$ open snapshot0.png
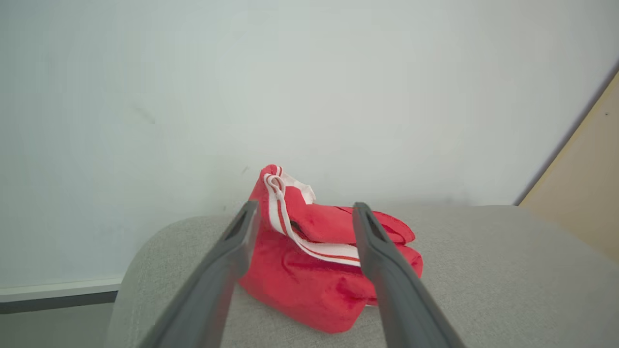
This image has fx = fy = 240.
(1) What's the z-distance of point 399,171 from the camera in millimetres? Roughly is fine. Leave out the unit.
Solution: 594
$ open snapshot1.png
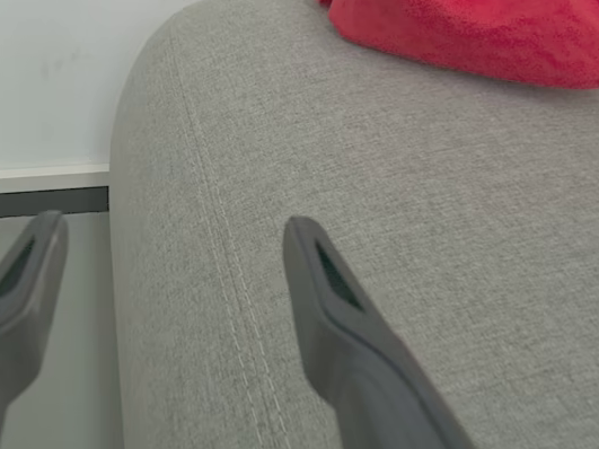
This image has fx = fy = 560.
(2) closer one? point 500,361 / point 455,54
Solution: point 500,361
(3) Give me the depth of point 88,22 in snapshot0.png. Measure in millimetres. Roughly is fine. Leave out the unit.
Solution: 262
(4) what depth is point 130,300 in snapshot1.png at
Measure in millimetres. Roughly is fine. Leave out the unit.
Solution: 272
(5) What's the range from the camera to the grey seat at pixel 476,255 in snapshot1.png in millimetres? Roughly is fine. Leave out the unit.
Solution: 206
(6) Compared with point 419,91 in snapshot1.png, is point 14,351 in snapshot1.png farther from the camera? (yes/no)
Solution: No
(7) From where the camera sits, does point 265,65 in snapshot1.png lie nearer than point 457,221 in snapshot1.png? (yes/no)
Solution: No
